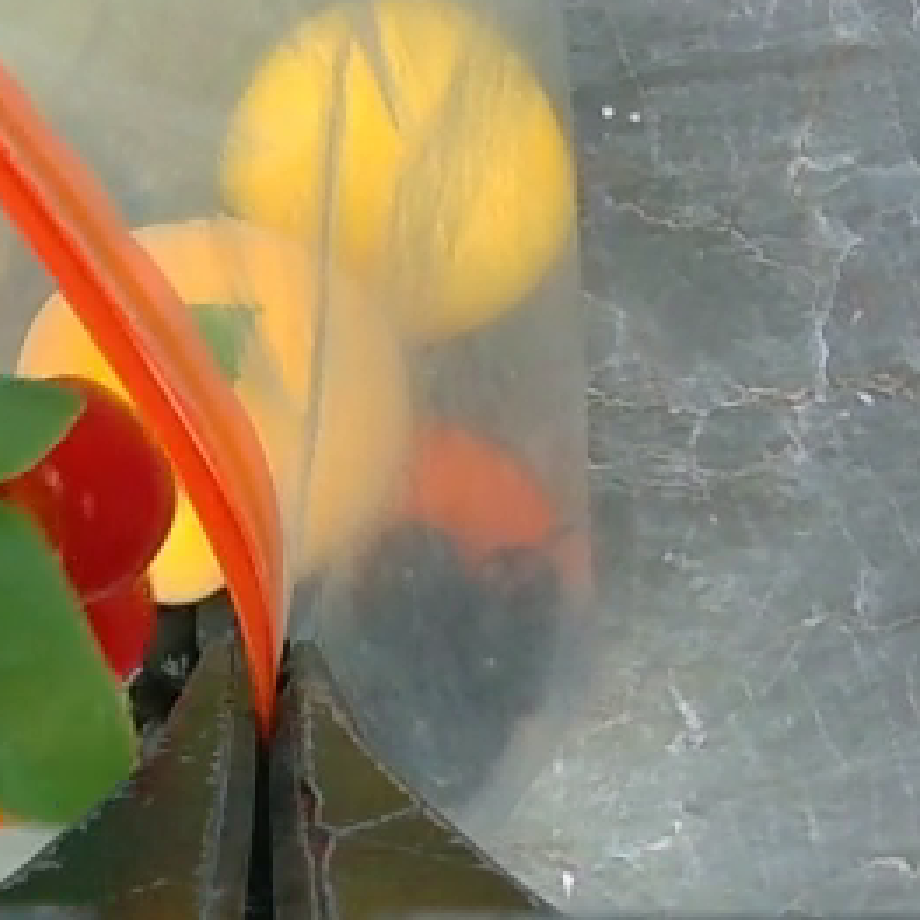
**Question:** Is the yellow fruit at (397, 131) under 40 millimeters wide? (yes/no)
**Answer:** No

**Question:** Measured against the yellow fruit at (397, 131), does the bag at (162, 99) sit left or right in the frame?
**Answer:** Left

